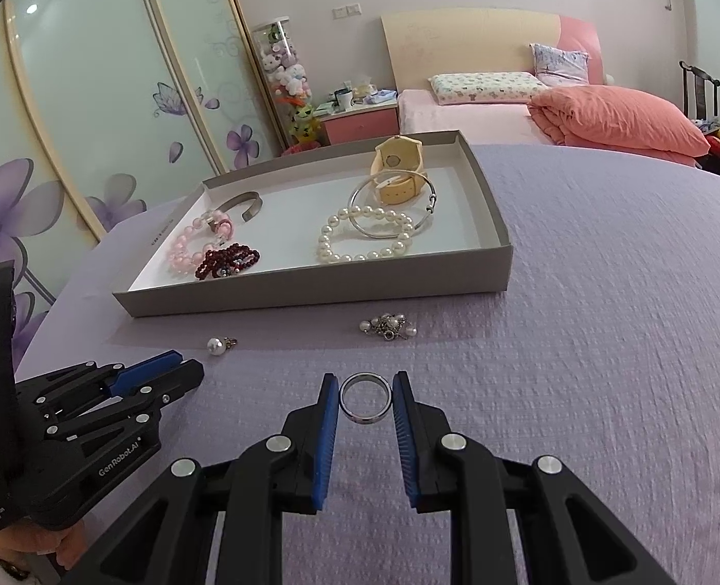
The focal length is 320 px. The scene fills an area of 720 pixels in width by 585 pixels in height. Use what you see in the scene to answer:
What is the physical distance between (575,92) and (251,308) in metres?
1.31

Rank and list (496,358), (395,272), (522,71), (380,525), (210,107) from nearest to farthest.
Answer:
(380,525)
(496,358)
(395,272)
(210,107)
(522,71)

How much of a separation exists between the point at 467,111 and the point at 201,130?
128.6 cm

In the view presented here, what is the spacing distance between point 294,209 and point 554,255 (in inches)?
9.40

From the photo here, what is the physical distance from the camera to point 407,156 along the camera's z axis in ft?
0.98

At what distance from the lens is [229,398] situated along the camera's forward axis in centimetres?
17.2

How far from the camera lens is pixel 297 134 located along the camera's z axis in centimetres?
191.0

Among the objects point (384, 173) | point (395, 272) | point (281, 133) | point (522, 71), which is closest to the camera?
point (395, 272)

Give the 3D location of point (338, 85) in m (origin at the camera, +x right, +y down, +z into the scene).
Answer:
(-0.153, -1.404, 1.812)

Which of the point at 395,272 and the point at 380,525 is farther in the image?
the point at 395,272

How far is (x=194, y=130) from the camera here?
1232mm

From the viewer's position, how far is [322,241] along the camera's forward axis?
243mm

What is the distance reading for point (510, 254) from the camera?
0.16 metres

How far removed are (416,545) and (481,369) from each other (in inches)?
3.62

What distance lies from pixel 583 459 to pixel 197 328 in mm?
260

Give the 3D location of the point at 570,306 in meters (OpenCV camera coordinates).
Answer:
(0.127, 0.007, 0.161)

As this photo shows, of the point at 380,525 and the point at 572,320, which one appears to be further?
the point at 572,320

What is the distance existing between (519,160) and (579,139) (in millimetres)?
853

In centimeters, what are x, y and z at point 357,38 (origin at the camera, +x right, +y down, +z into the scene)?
(-2.7, -164.3, 156.0)

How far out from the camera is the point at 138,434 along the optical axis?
0.328 feet

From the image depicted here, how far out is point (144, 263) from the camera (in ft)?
0.90

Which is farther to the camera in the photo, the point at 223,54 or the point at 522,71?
the point at 522,71

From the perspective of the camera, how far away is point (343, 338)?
185mm
